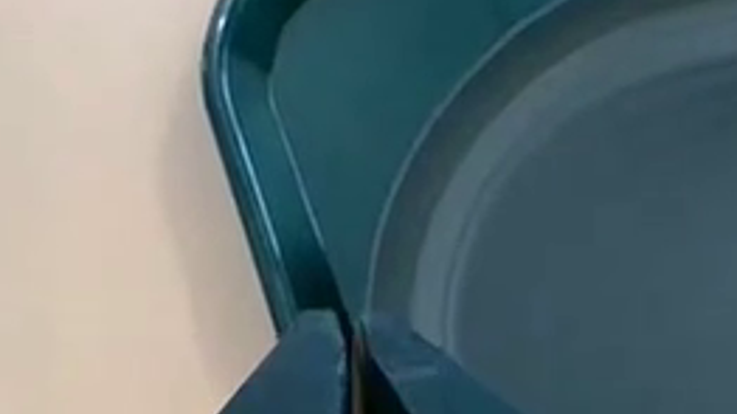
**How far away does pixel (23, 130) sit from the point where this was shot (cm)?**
37.9

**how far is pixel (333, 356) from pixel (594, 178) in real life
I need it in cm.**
24.5

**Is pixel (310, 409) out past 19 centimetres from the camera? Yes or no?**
no

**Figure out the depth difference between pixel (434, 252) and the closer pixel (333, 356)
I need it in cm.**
22.5

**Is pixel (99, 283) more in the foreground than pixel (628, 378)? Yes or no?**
no

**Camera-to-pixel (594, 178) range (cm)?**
32.2

